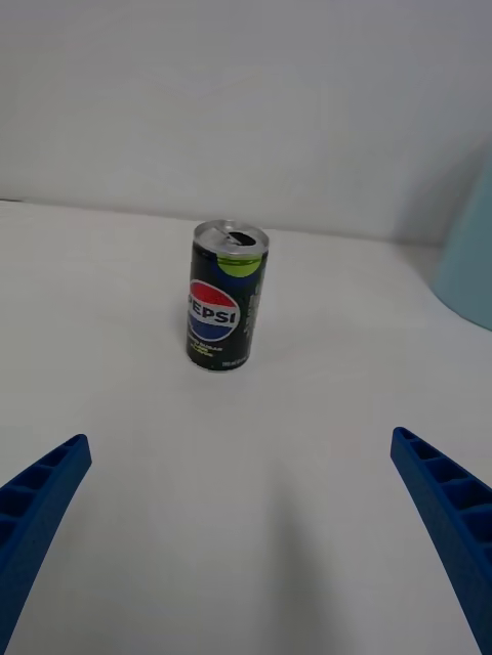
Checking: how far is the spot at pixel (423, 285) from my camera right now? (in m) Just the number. 0.48
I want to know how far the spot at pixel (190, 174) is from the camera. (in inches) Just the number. 20
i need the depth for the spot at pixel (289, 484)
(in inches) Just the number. 9
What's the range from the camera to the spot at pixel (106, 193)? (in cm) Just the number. 53
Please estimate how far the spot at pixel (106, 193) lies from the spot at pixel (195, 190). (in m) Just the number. 0.12
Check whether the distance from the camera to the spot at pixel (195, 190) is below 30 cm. nope
